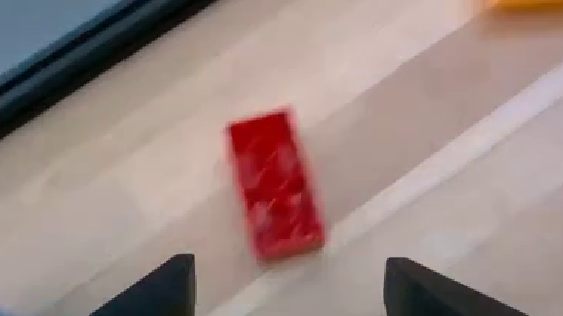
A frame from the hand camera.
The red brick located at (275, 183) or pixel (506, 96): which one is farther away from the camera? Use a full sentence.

Of the red brick located at (275, 183) and pixel (506, 96), the one sitting further away is pixel (506, 96).

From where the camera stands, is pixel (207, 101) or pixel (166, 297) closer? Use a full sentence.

In the depth comparison of pixel (207, 101) and pixel (166, 297), the closer one is pixel (166, 297).

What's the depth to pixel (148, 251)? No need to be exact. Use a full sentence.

Looking through the camera, pixel (148, 251) is about 225 millimetres away.

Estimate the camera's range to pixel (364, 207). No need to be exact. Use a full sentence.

The z-distance from the camera to pixel (364, 207) is 230 millimetres.

